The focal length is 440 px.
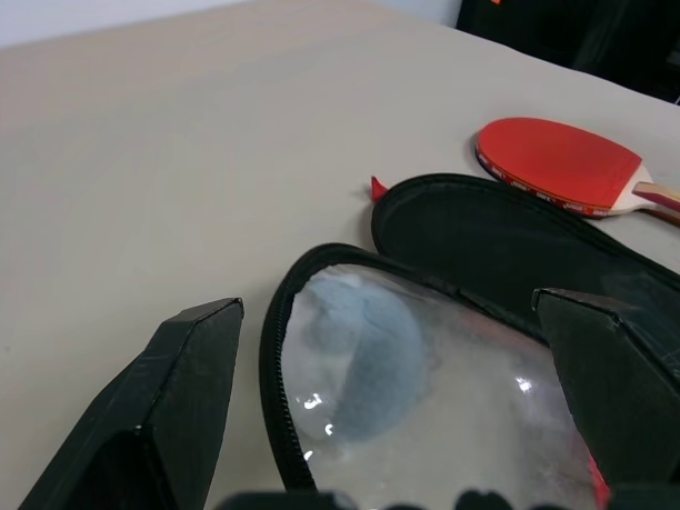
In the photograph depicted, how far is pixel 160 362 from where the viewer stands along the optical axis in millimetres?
68

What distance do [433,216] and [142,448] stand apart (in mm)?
269

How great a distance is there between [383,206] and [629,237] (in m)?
0.194

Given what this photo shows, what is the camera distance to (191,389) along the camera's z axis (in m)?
0.071

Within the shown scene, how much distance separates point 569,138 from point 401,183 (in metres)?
0.208

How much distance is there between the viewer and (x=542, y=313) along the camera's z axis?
0.333 ft

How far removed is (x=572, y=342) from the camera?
87 mm

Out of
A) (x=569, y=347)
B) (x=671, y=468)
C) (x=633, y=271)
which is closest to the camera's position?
(x=671, y=468)

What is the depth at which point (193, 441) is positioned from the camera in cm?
7.1

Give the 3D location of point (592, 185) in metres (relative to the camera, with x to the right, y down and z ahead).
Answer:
(0.205, -0.057, 0.352)

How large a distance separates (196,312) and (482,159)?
342 mm

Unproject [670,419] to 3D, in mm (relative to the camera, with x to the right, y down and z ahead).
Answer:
(47, 23, 60)

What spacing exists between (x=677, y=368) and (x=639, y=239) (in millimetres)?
323

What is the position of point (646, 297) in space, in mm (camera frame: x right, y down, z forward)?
(183, 25, 257)

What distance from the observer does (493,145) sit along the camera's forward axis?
1.267 feet

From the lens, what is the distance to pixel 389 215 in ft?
0.972

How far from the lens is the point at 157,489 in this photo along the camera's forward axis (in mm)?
62

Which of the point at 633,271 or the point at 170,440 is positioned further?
the point at 633,271

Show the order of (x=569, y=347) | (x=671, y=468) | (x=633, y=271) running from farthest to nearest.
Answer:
(x=633, y=271)
(x=569, y=347)
(x=671, y=468)

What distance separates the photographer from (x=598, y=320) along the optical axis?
0.255 ft

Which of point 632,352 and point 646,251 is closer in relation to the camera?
point 632,352

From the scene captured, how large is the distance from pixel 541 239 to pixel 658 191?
0.120 metres

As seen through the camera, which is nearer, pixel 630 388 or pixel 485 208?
pixel 630 388
